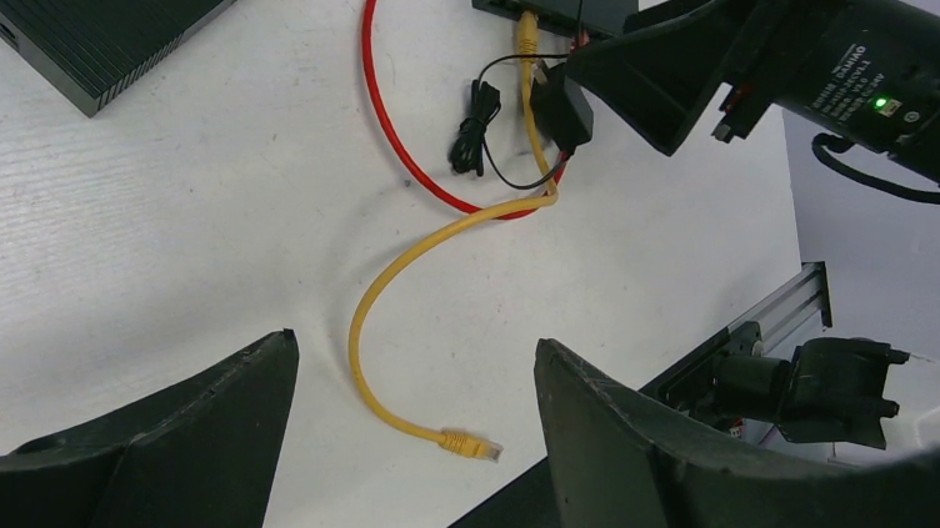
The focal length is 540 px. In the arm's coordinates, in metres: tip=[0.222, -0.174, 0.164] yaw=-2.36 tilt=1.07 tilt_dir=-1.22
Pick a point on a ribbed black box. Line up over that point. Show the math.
Ribbed black box: pixel (94, 29)
Where the gripper would land: (237, 324)
Error right in the image ~ -0.068 m
Error up in the image ~ 0.121 m
Image right, in the arm's axes = (cos(yaw), sin(yaw)) = (cos(-2.36), sin(-2.36)) = (-0.710, -0.704)
Image up, in the arm's axes = (-sin(yaw), cos(yaw)) = (0.704, -0.710)
Move = error right * image right + error up * image up = -0.068 * (-0.710, -0.704) + 0.121 * (0.704, -0.710) = (0.133, -0.038) m
Target = tip + move = (0.222, -0.174) + (0.133, -0.038) = (0.355, -0.212) m
Length of the move = sqrt(0.133**2 + (-0.038)**2) = 0.138 m
Lined up to begin with (within 0.02 m)? 0.138 >= 0.02, so no
